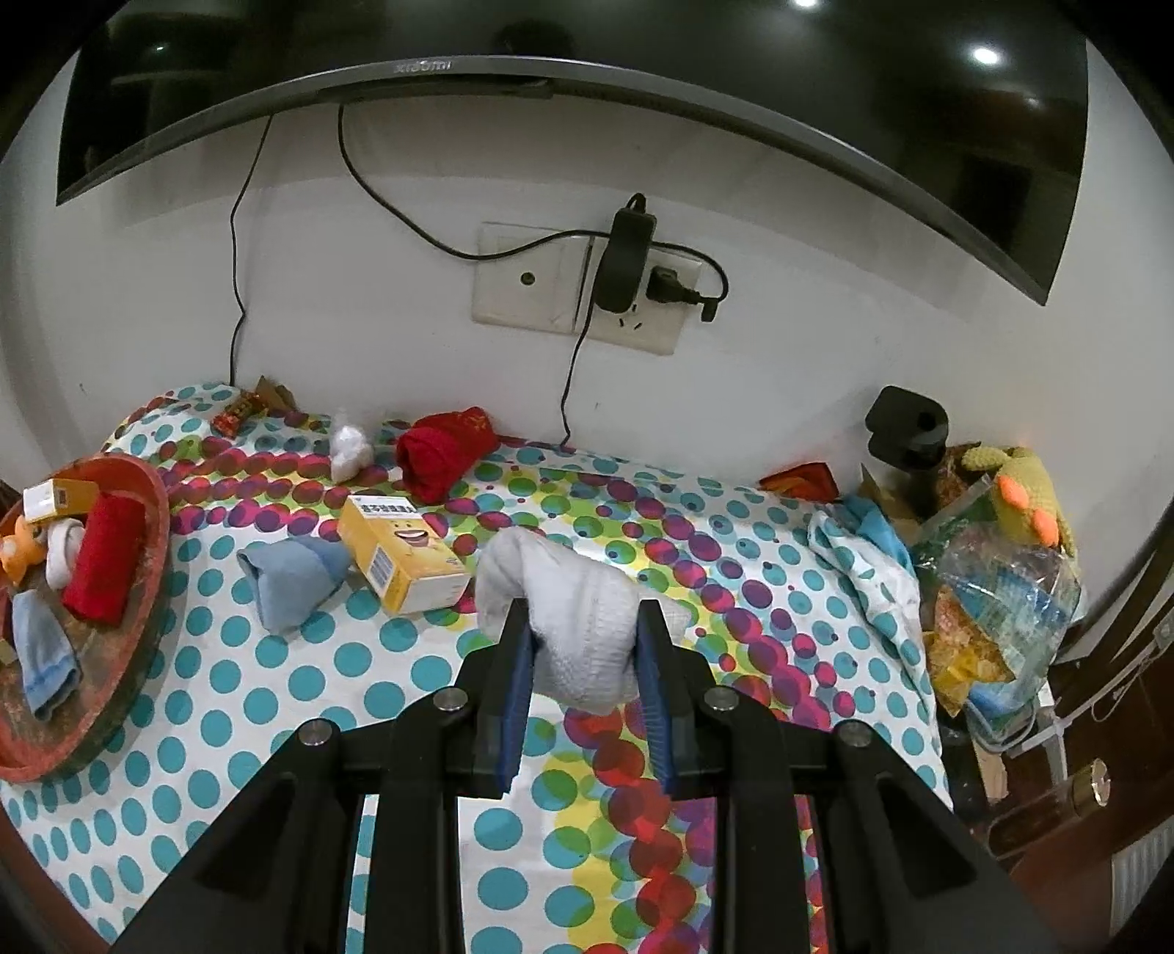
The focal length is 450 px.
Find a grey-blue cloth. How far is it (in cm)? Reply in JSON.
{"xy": [291, 574], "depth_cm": 22.4}
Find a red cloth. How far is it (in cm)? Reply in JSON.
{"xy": [438, 448], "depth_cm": 32.2}
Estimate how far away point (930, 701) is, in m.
0.267
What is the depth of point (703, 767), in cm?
6.4
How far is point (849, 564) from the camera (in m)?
0.344
